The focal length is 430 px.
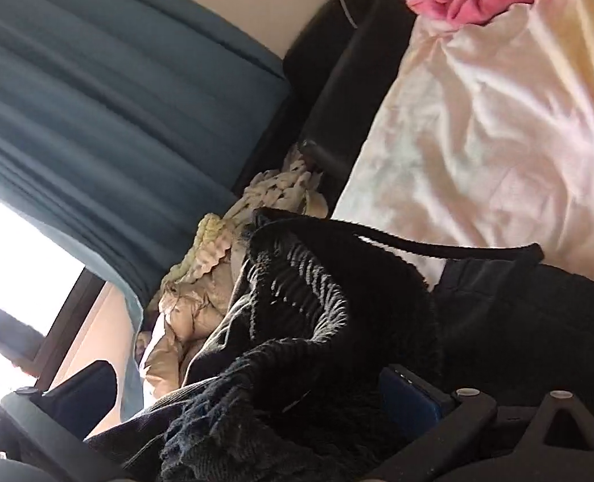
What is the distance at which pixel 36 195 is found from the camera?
123.7cm

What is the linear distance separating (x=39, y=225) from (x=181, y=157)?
1.823 feet

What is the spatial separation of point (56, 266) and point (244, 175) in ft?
2.630

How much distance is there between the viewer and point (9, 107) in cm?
123.9

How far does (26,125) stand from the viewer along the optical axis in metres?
1.257

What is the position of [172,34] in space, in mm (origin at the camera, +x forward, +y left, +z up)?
(1594, 500, 877)

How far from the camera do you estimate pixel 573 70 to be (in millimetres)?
262

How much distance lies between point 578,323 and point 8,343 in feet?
5.588

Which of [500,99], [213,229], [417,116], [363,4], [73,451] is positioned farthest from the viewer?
[363,4]

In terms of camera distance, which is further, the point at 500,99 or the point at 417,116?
the point at 417,116

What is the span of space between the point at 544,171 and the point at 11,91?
164.8 centimetres

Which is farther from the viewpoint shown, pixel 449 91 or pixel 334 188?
pixel 334 188

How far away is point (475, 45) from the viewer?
1.287 ft

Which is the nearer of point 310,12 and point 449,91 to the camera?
point 449,91

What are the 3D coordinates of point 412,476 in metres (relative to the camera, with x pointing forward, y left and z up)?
(0.064, -0.021, -0.040)

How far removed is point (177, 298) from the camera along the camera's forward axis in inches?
38.07

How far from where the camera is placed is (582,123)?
9.56 inches

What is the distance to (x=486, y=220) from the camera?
0.967ft

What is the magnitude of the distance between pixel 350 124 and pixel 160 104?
0.886m

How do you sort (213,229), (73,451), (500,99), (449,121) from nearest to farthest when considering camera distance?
(73,451), (500,99), (449,121), (213,229)

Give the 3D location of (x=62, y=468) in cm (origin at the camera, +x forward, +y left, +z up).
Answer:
(5.9, 4.0, -4.0)

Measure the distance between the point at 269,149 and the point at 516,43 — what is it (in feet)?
4.322

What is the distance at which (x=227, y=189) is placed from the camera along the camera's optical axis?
1.514m
